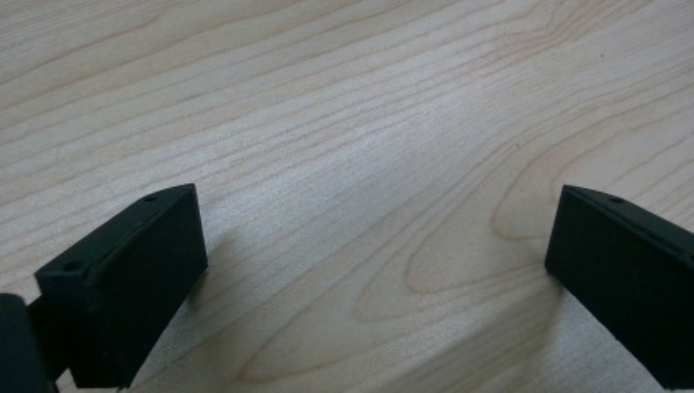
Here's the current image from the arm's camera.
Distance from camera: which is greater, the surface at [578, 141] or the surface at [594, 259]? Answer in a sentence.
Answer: The surface at [578, 141] is the farther one.
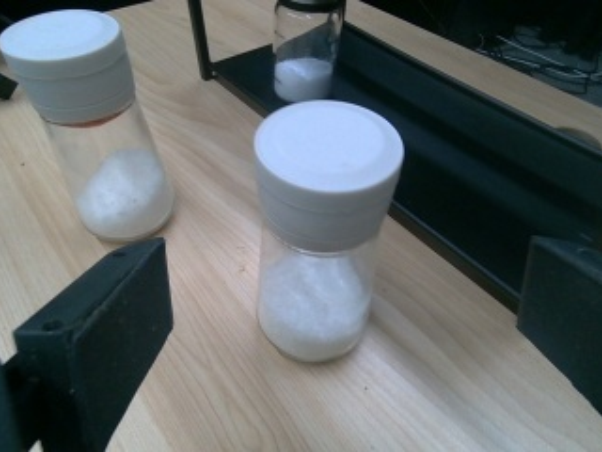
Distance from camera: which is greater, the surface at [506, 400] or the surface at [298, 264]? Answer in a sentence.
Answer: The surface at [506, 400] is the farther one.
